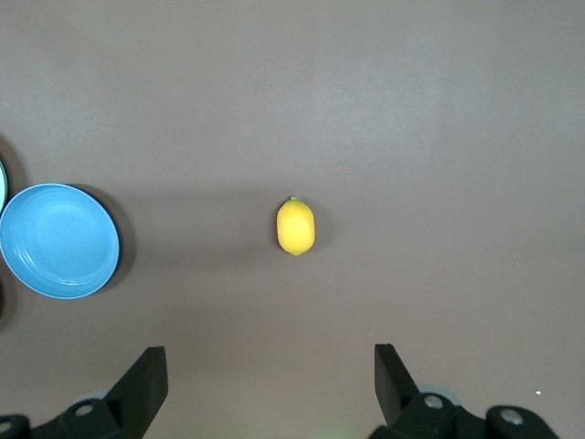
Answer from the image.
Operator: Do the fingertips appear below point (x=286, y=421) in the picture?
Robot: No.
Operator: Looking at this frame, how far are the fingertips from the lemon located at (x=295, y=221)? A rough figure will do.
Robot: About 0.38 m from the lemon located at (x=295, y=221).
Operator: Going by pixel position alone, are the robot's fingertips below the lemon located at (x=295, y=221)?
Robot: Yes.
